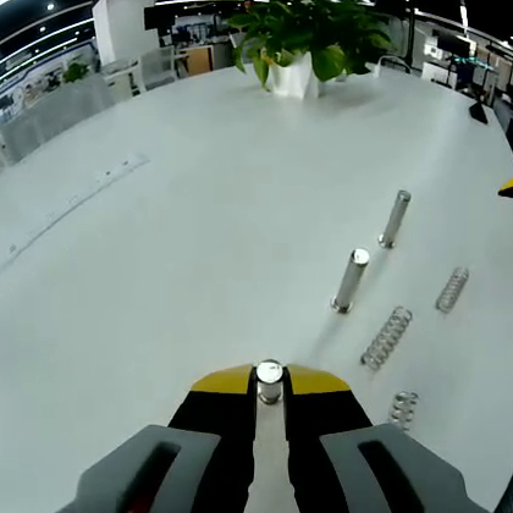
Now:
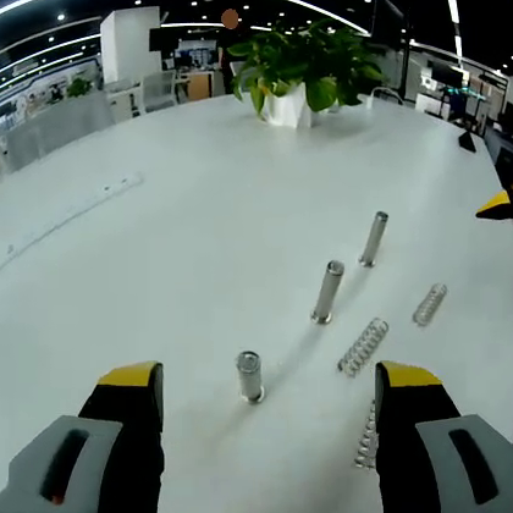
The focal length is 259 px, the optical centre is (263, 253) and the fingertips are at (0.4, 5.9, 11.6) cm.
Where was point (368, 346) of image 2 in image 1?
[391, 337]
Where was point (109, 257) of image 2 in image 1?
[113, 247]
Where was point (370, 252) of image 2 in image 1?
[391, 233]
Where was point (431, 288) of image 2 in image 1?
[453, 273]
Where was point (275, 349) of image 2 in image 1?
[294, 343]
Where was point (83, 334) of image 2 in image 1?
[93, 331]
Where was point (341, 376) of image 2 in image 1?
[364, 371]
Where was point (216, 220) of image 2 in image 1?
[224, 201]
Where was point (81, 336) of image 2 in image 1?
[91, 334]
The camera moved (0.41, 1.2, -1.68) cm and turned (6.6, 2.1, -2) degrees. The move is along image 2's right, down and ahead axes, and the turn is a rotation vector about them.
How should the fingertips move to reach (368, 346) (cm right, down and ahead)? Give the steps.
Same point in image 1: (391, 337)
Lens distortion: large, but it has little effect on this depth
Without the rotation = (391, 337) rotated by (-6.6, -2.1, 2) degrees = (381, 374)
Disparity in y = 374 − 346 = 28 px
Pixels from centre = 374 − 253 = 121 px
Depth = (focal length × move down − pixels from centre × move ahead) / disparity = (259 × 1.2 − 121 × (-1.68)) / 28 = (310.8 − (-203.28)) / 28 = 514.08 / 28 = 18.4 cm
Right of the camera ≈ 8.3 cm
Down from the camera ≈ 7.3 cm
Offset = (right, down, depth) − fingertips = (8.3, 7.3, 18.4) − (0.4, 5.9, 11.6) = (7.9, 1.4, 6.8) cm
Would closing now pinch that exact spot? no
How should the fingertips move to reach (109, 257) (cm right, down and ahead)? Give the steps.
Same point in image 1: (113, 247)
Lens distortion: too large to triangulate
Estimated depth ≈ 24.9 cm
Right of the camera ≈ -16.9 cm
Down from the camera ≈ 0.4 cm
Offset = (right, down, depth) − fingertips = (-16.9, 0.4, 24.9) − (0.4, 5.9, 11.6) = (-17.3, -5.5, 13.3) cm
Would closing now pinch that exact spot? no
